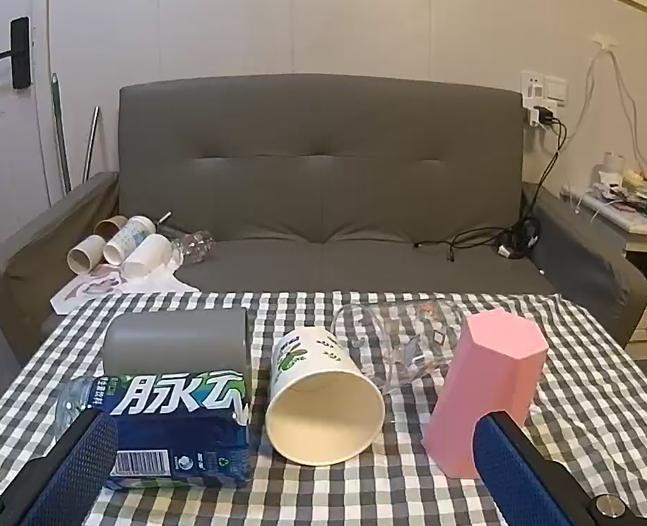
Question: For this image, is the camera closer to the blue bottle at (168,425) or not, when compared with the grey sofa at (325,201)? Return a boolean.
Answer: True

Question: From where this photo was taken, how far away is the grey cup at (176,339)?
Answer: Somewhere near 10.8 inches.

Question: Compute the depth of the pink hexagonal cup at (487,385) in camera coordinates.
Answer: It's about 8.9 inches away.

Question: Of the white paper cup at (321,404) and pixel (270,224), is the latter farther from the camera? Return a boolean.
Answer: True

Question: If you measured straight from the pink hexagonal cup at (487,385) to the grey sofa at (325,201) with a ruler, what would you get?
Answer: I'd say 38.4 inches.

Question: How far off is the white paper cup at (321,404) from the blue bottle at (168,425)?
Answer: I'd say 4.1 inches.

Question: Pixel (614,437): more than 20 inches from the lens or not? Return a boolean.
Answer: False

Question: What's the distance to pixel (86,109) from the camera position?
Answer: The depth is 47.0 inches.

